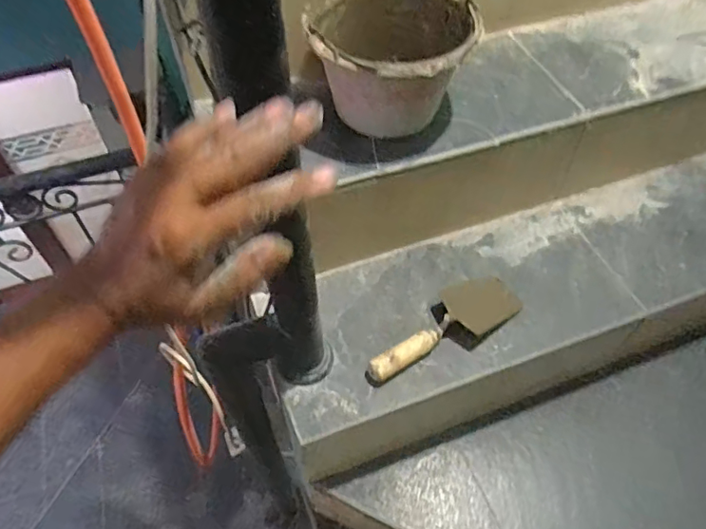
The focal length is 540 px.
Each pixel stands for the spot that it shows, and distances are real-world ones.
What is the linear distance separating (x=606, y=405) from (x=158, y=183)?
1025mm

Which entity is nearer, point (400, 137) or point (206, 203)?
point (206, 203)

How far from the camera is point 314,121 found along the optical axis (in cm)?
31.9

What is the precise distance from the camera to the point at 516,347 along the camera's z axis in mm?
887

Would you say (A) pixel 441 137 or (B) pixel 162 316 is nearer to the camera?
(B) pixel 162 316

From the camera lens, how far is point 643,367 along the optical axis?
111.6 cm

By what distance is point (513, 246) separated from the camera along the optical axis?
100.7 centimetres

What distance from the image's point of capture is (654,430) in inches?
41.32

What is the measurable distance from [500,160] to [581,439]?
21.47 inches

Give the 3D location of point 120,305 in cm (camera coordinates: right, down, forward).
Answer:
(-14.2, 2.5, 32.8)

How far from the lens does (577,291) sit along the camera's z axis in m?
0.97

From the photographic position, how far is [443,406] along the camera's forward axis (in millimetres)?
985

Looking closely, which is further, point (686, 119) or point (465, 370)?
point (686, 119)

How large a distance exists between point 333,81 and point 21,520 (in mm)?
2149

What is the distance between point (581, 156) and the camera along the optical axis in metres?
1.04

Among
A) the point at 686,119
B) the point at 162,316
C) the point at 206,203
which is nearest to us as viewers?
the point at 206,203

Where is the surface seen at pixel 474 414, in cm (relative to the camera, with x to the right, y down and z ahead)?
(22.6, 27.9, 101.4)

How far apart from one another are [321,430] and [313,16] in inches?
24.33

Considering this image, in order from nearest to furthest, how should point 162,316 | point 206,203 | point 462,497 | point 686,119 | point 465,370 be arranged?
point 206,203
point 162,316
point 465,370
point 462,497
point 686,119

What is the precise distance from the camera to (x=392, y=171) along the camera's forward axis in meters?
0.83

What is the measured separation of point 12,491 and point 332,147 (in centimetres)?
204.3

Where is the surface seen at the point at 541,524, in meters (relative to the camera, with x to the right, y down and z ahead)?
(0.320, 0.442, 0.932)

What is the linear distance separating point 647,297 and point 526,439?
1.101ft
